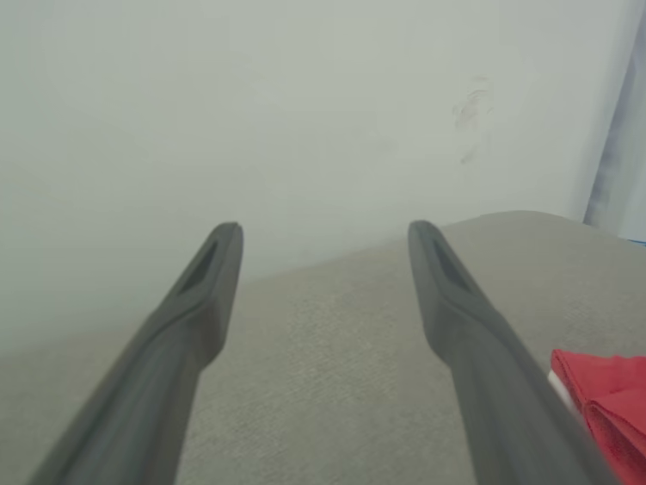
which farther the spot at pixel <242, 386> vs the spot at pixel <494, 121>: The spot at pixel <494, 121>.
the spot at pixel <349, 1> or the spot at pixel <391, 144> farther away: The spot at pixel <391, 144>.
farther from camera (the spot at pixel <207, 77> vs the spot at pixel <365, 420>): The spot at pixel <207, 77>.
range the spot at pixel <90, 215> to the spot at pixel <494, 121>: 67.5 centimetres.
